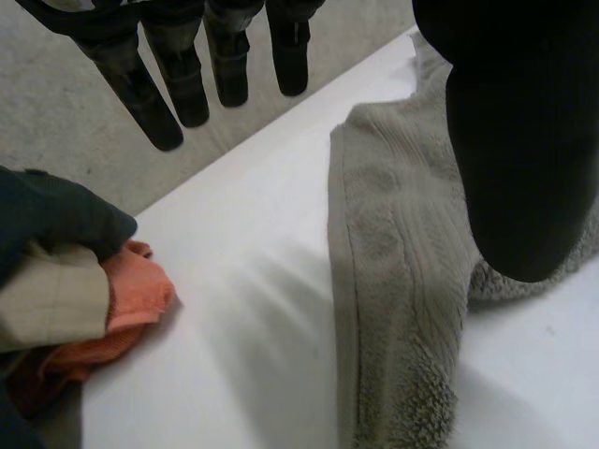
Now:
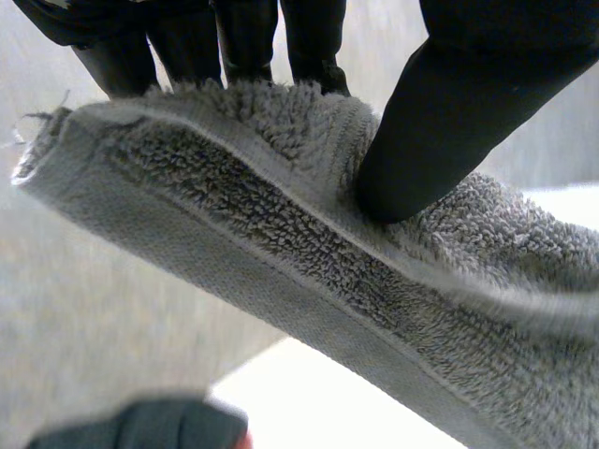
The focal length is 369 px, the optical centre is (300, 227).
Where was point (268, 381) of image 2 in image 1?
[174, 210]
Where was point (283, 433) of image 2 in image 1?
[180, 247]
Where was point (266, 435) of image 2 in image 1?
[162, 253]
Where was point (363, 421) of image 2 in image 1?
[273, 214]
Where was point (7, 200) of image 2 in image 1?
out of view
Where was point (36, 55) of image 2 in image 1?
out of view
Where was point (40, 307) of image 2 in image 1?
out of view
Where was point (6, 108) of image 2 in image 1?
out of view
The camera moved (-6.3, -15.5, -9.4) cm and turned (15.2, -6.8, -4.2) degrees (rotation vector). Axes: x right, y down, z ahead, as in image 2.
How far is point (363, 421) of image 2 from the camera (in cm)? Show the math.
In image 1: (273, 214)
Lens distortion: small
With the camera's turn undone = (273, 214) rotated by (-15.2, 6.8, 4.2) degrees = (314, 313)
Shift in y = 313 - 421 = -108 px
Pixels from centre = 313 - 227 = 86 px
Depth = (focal length · move down - pixels from centre · move ahead) / shift = (369 · (-15.5) - 86 · (-9.4)) / (-108) = (-5719.5 - (-808.4)) / (-108) = -4911.1 / (-108) = 45.5 cm
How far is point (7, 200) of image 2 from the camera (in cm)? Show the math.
In image 1: out of view, so can't triangulate
Estimated depth ≈ 57.2 cm
